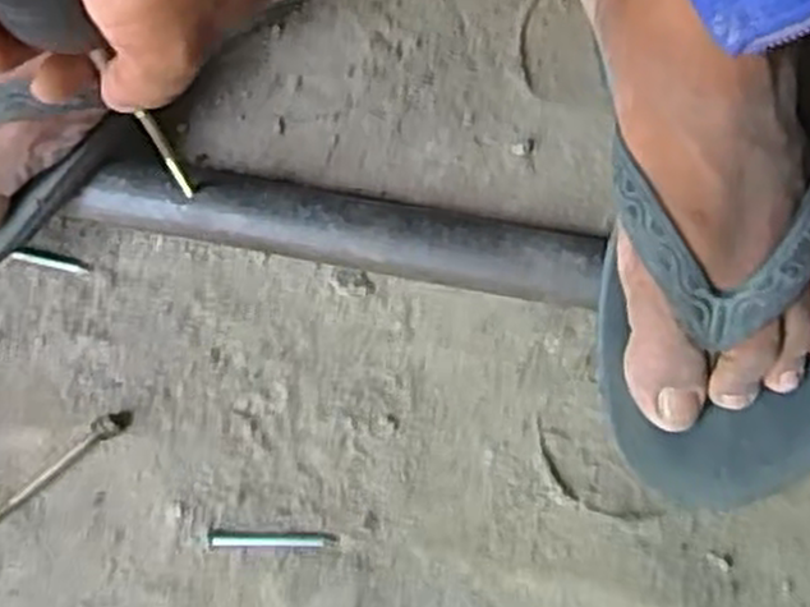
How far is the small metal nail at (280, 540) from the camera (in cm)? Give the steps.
Opposite edges: (206, 539), (338, 539)
Actual span ≈ 5.3 cm
Apparent span = 338 - 206 = 132 px
Focal length ≈ 1020 px
Depth = focal length * actual span / apparent span = 1020 * 5.3 / 132 = 41.0 cm
